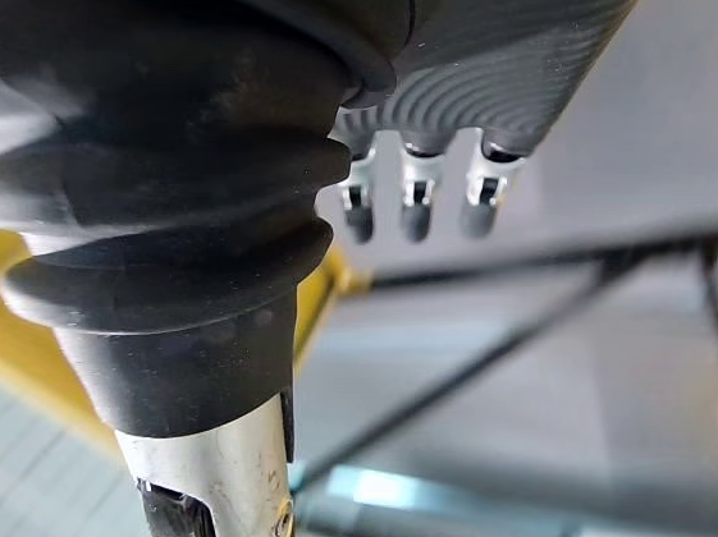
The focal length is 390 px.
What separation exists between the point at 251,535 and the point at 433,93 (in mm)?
100

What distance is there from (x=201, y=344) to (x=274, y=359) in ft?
0.05

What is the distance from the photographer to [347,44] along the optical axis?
5.3 centimetres

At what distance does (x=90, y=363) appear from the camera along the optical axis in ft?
0.20

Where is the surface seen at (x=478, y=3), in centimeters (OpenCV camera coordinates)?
(1.8, -3.9, 5.7)

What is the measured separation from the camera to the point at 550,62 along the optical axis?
0.07 m

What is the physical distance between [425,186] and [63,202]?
137 mm

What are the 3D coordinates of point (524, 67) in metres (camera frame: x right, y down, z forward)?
(0.032, -0.039, 0.076)

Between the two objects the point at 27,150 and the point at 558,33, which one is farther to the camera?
the point at 558,33

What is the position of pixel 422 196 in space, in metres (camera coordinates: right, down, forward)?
(0.029, -0.032, 0.171)

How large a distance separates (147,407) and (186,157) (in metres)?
0.04

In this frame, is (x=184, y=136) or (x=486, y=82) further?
(x=486, y=82)

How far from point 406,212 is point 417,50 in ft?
0.39

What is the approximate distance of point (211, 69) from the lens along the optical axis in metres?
0.04

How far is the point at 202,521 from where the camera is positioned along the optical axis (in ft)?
0.24

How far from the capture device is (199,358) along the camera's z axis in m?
0.06

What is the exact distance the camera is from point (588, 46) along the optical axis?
0.07 meters

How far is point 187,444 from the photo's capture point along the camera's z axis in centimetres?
6.7

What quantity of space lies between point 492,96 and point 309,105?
0.05m

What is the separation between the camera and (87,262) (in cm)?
5.2
